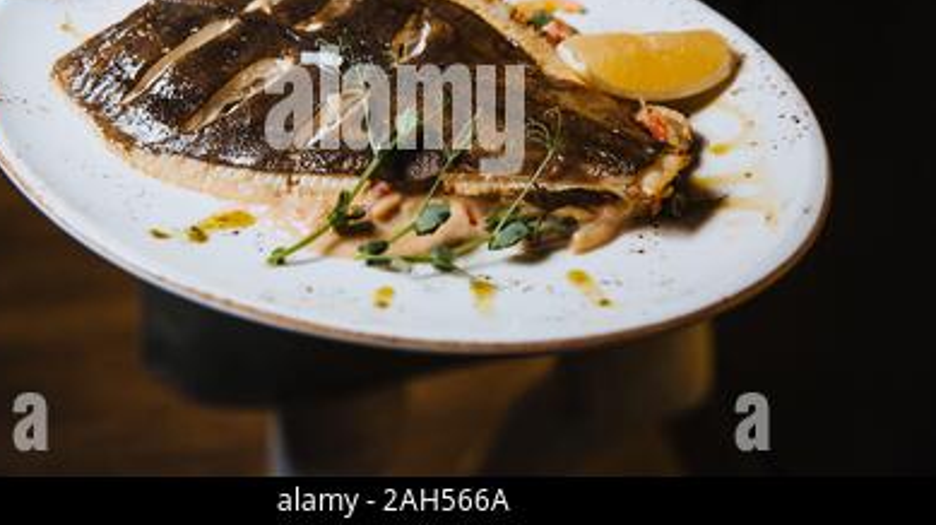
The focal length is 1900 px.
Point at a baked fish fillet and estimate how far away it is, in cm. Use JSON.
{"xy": [381, 22], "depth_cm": 71.0}
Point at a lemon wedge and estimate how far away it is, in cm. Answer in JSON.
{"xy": [650, 63], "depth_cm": 68.8}
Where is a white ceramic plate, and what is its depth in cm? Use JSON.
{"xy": [342, 292], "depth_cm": 60.8}
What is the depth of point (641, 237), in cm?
64.1
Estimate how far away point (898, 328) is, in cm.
90.5
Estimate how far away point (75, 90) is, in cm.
68.1
